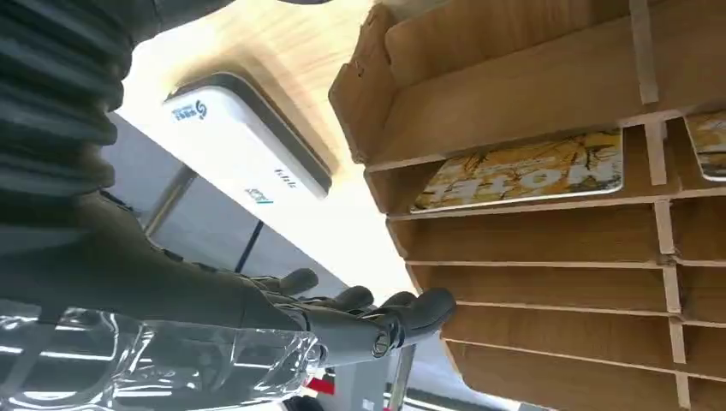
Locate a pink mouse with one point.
not in this picture
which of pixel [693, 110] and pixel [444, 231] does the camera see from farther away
pixel [444, 231]
